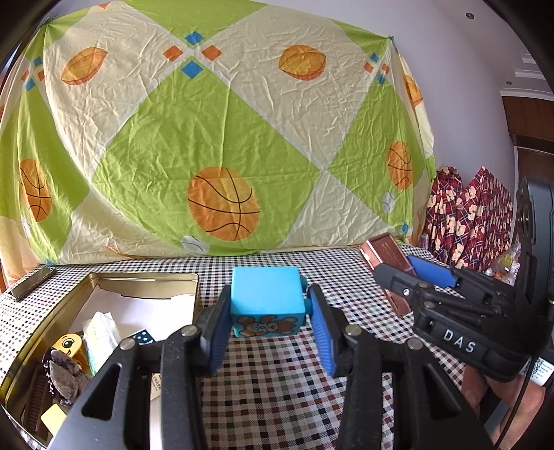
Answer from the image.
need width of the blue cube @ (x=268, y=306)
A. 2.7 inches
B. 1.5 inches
B. 1.5 inches
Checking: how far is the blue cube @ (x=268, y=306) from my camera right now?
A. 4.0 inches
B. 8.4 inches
A. 4.0 inches
